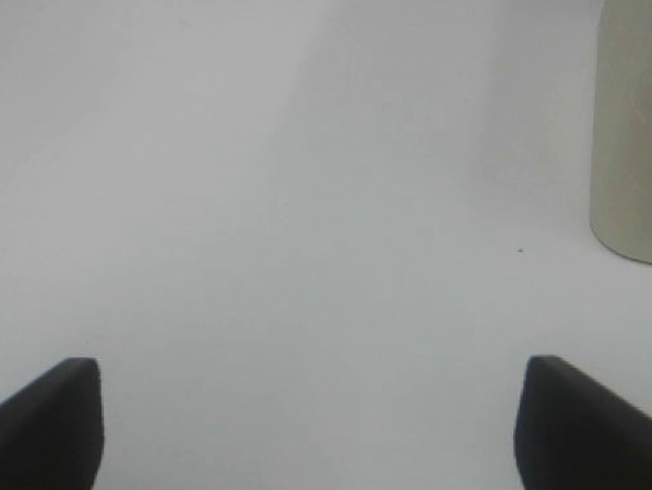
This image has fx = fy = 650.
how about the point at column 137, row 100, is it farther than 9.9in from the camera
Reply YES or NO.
YES

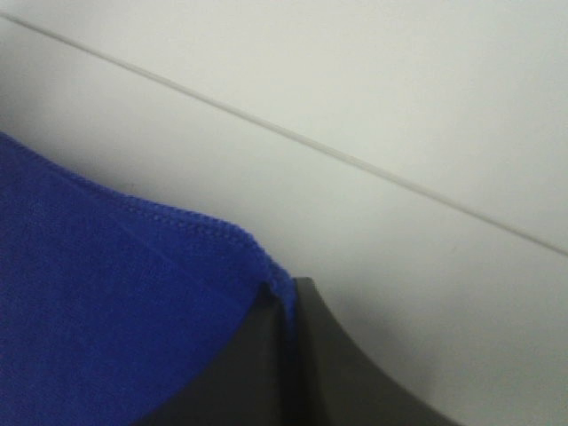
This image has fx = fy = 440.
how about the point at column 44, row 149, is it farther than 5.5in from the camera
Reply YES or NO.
YES

